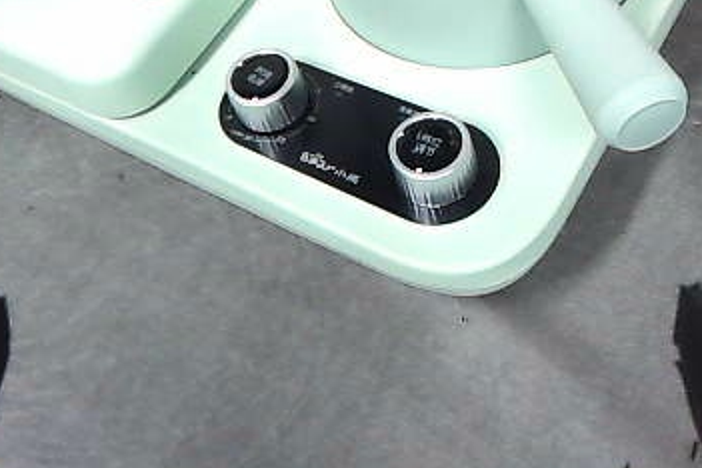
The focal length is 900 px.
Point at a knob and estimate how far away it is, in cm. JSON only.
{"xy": [433, 155], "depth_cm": 35.0}
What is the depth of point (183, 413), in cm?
38.8
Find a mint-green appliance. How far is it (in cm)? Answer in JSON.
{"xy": [357, 81], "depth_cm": 40.4}
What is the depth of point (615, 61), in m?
0.301
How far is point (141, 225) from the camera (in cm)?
45.1
